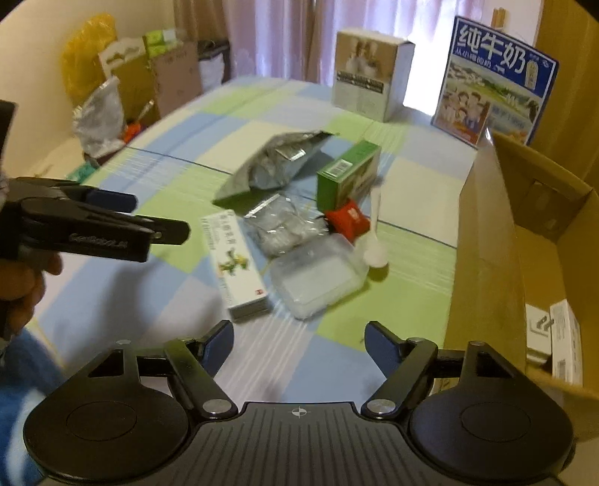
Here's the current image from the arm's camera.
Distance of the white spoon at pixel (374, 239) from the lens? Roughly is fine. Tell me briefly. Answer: The depth is 31 centimeters.
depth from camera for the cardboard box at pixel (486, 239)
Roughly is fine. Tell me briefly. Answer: The depth is 21 centimeters.
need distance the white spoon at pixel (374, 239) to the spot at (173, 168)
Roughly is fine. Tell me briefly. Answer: Roughly 34 centimeters in a straight line.
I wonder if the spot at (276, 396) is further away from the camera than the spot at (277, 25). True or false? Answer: False.
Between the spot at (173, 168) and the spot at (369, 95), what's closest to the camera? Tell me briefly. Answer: It's the spot at (173, 168).
